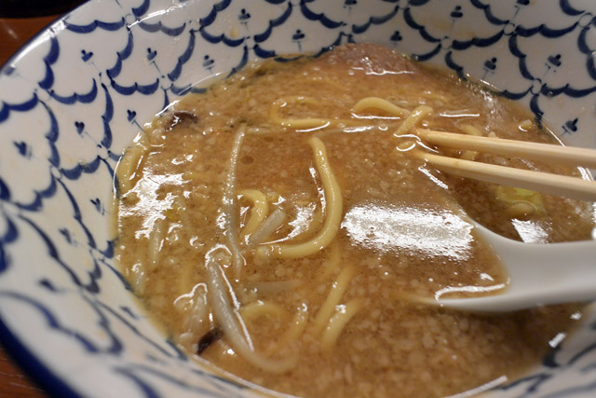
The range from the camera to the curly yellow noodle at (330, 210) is 200mm.
